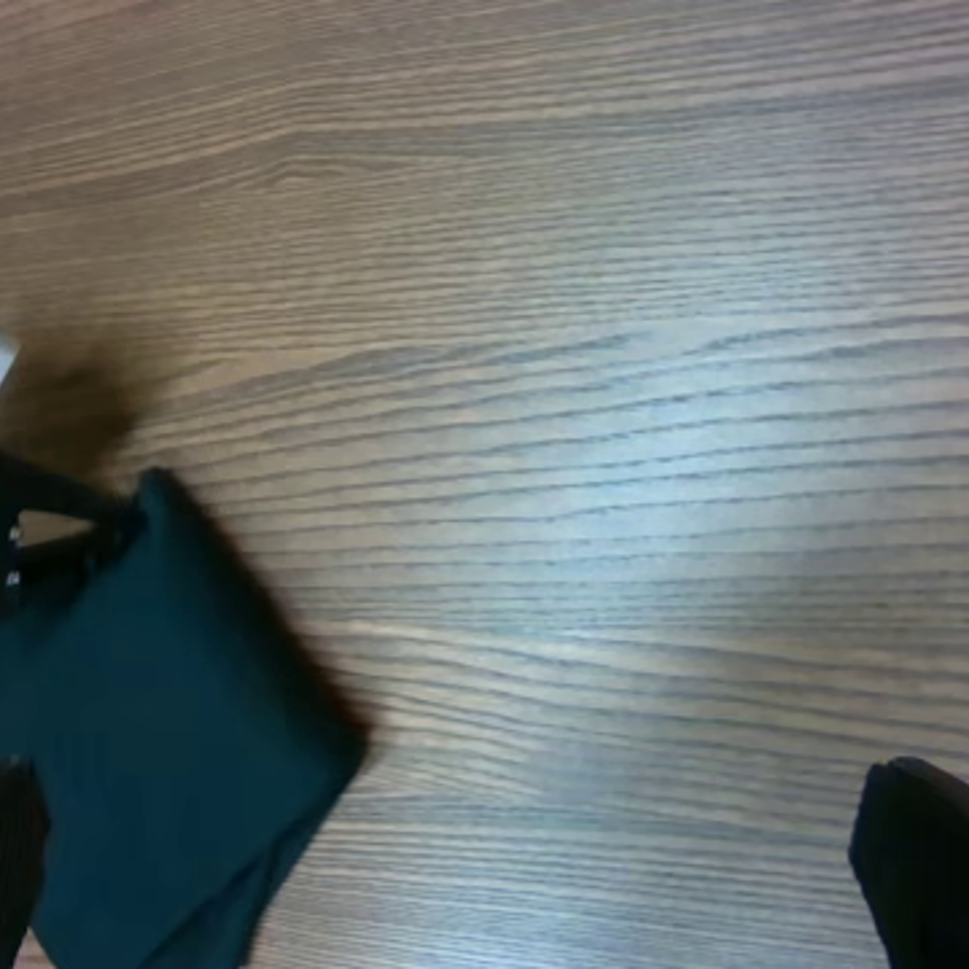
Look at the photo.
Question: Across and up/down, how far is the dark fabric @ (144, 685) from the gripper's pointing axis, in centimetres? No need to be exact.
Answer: Left: 14cm / down: 18cm

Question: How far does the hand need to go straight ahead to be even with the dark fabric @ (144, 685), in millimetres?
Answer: 248mm

